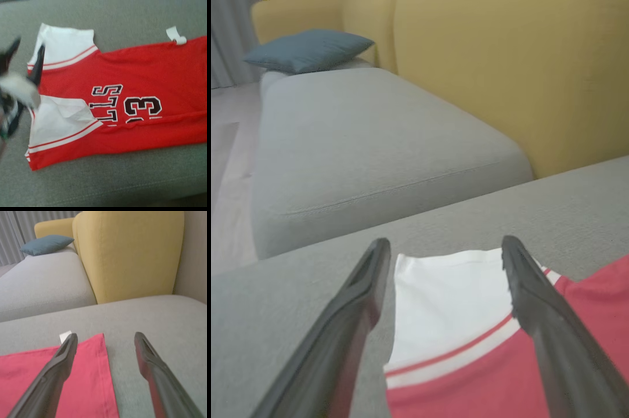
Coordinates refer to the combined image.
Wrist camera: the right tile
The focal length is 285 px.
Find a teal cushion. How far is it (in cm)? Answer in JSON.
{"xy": [307, 49], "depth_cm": 127.7}
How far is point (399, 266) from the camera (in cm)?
28.2
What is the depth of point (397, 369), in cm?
20.1
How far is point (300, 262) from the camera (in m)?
0.306
